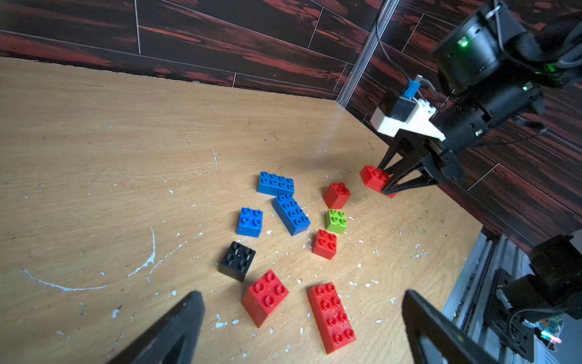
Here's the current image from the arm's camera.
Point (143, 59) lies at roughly 46 centimetres from the camera.
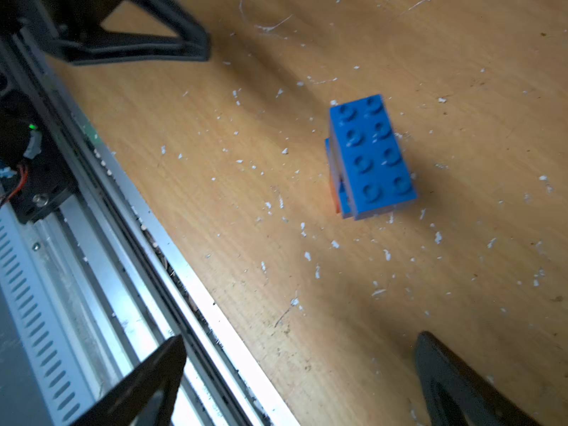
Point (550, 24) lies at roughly 25 centimetres from the camera.
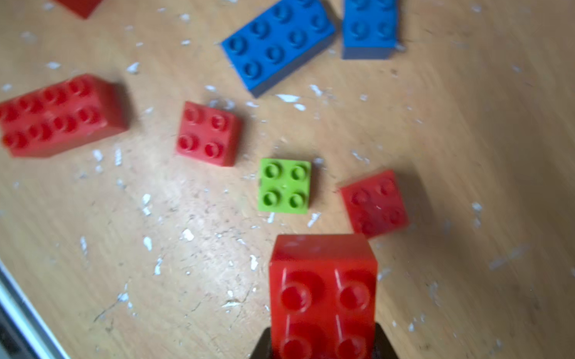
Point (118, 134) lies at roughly 19 centimetres from the camera.
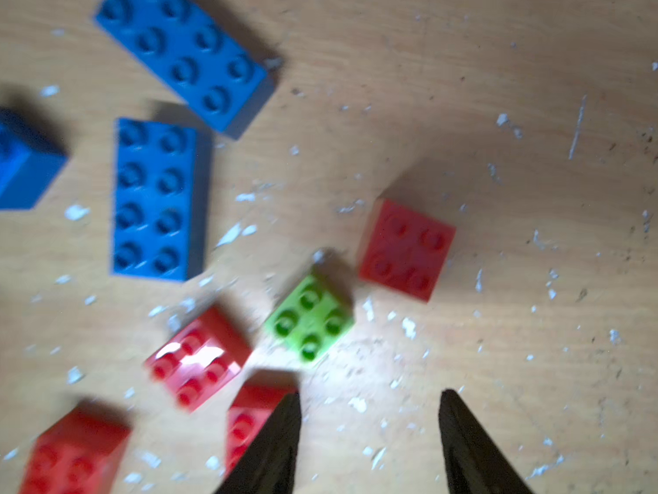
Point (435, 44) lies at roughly 14 centimetres from the camera.
